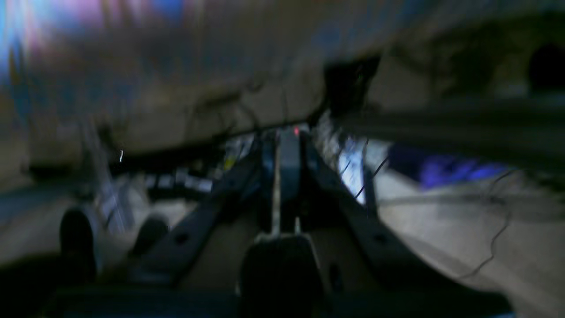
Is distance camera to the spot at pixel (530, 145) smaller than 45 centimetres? Yes
